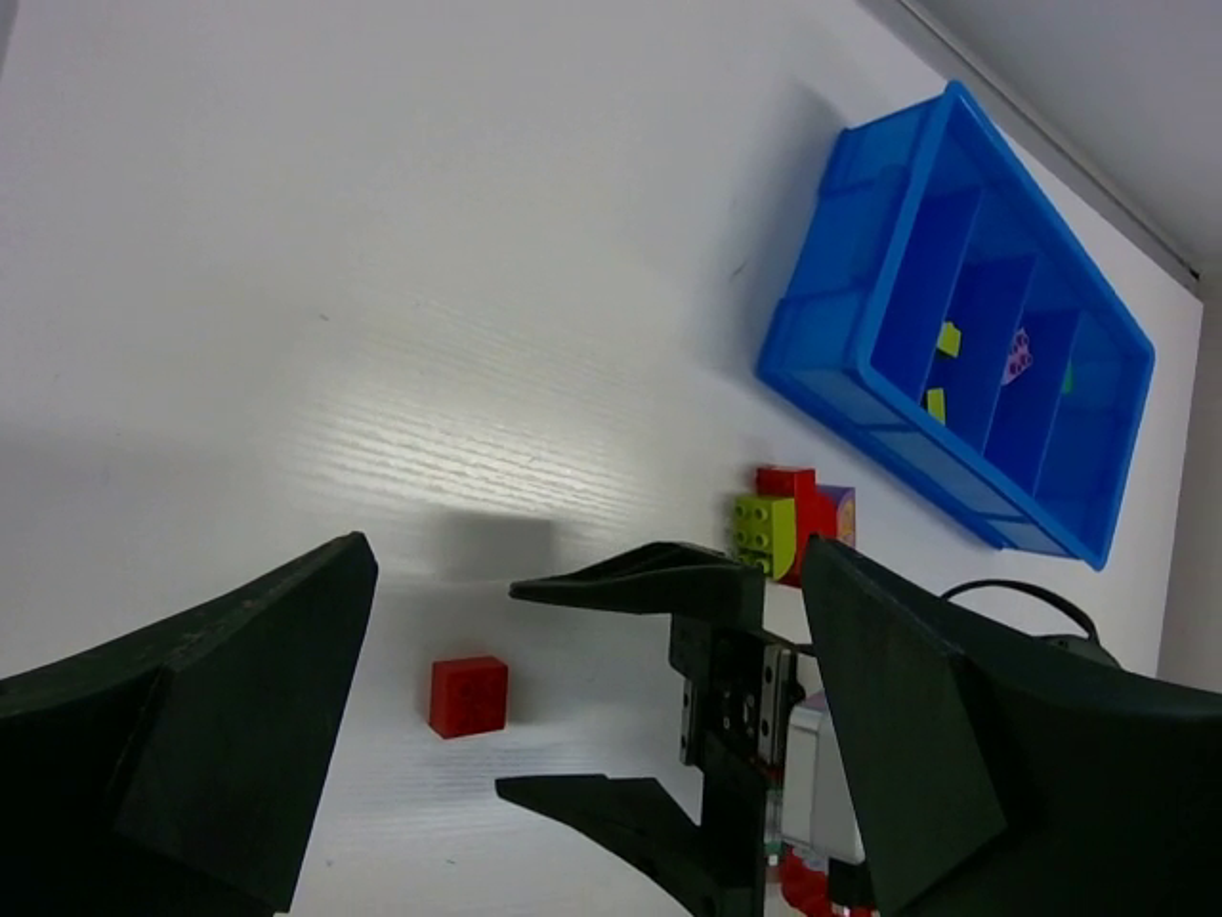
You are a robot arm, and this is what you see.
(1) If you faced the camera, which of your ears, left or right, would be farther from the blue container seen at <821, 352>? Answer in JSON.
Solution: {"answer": "right"}
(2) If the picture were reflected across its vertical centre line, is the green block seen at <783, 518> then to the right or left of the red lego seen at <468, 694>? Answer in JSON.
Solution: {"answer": "left"}
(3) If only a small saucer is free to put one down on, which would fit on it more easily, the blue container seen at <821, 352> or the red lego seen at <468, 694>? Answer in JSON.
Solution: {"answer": "the red lego"}
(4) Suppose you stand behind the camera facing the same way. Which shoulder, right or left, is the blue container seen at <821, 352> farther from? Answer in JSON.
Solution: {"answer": "left"}
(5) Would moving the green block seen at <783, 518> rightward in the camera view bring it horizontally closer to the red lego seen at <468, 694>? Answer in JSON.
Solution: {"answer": "no"}
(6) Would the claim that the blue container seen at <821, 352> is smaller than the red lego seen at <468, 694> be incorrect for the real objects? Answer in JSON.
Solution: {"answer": "yes"}
